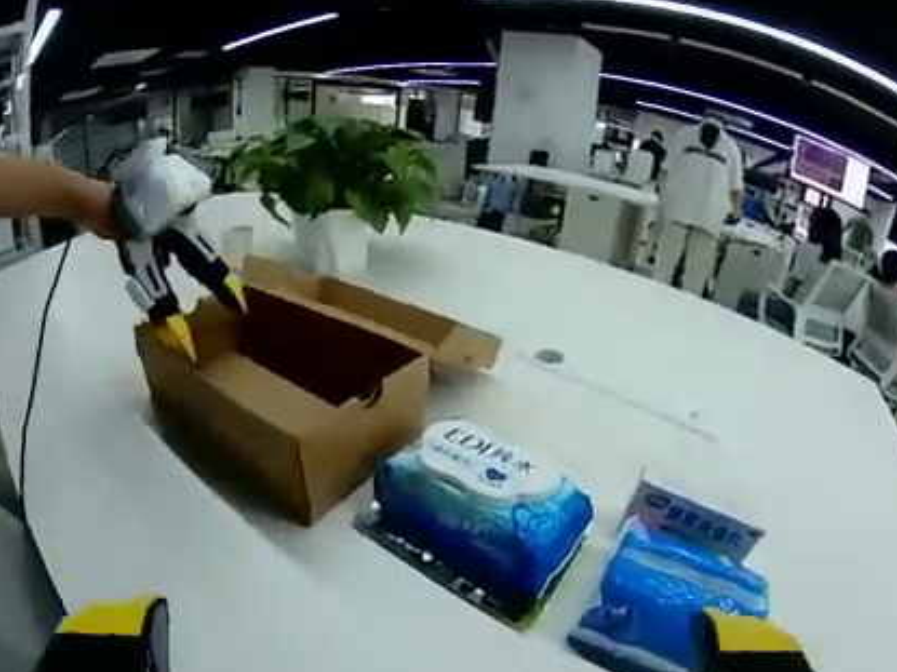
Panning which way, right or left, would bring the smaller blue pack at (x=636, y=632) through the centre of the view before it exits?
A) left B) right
B)
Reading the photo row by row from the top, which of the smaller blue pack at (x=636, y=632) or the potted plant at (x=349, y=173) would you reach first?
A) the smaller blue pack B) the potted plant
B)
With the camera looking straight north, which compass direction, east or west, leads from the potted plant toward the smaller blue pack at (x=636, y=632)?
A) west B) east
B)
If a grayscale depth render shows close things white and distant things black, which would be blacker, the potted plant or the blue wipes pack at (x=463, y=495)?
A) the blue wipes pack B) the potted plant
B)
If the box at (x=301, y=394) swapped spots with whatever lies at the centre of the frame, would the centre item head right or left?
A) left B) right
A)
